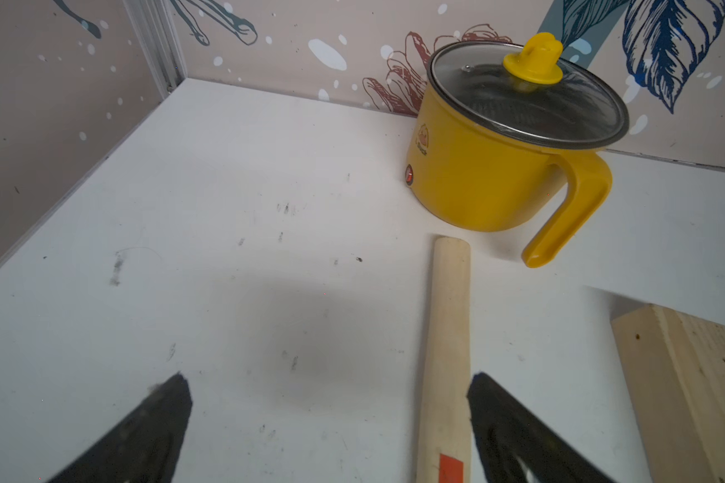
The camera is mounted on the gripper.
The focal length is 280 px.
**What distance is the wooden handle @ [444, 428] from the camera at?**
The camera is 0.189 m from the wooden handle @ [444, 428].

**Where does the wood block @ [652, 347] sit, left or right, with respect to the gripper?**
Right for the wood block @ [652, 347].

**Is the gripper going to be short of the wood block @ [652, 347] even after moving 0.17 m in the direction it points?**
no

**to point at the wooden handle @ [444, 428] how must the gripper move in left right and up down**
About 0.079 m to the right and 0.110 m down.

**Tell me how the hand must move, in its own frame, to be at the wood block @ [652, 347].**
The hand-frame displacement from the fingertips to the wood block @ [652, 347] is 0.253 m to the right, 0.088 m down and 0.093 m forward.

